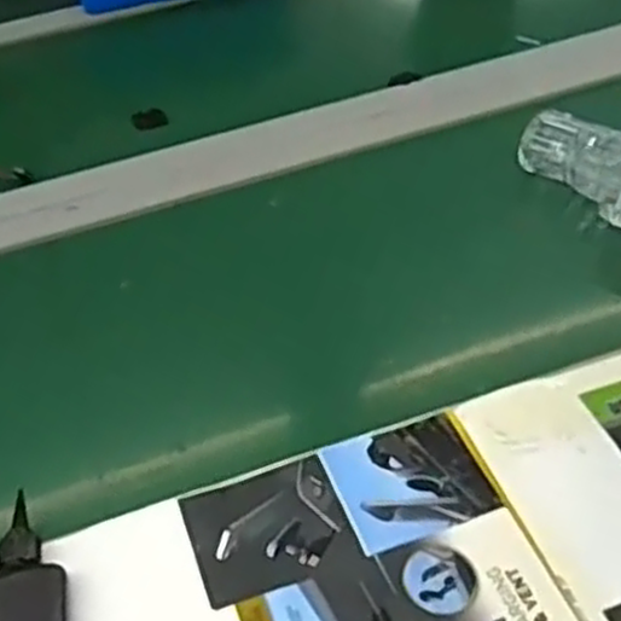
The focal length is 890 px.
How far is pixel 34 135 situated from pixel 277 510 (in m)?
0.682

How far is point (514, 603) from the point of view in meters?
0.497

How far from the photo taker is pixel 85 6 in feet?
3.365

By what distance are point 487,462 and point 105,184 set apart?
0.434 metres

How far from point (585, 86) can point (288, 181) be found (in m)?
0.327

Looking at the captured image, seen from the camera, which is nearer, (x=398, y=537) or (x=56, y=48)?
(x=398, y=537)

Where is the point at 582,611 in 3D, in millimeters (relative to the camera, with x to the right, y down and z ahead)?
(147, 163, 493)

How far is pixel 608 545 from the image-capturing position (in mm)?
520

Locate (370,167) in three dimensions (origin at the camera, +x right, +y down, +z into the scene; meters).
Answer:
(0.053, -0.128, 0.795)

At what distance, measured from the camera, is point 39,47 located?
100.4cm

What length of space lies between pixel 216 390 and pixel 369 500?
27.6 centimetres

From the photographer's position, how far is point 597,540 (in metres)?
0.523

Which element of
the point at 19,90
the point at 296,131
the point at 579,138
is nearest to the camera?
the point at 579,138

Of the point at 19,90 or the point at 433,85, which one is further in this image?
the point at 19,90

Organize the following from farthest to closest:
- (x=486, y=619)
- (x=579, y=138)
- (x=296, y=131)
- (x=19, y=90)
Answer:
1. (x=19, y=90)
2. (x=296, y=131)
3. (x=579, y=138)
4. (x=486, y=619)

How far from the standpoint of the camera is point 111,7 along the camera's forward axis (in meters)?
1.044

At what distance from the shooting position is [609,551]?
0.518 meters

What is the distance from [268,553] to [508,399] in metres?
0.189

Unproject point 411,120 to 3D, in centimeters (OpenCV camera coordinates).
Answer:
(9.9, -18.8, 88.2)

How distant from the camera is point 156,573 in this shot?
0.512m

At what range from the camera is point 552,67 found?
0.901m

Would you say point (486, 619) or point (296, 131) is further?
point (296, 131)

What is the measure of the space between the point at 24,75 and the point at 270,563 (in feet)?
2.319
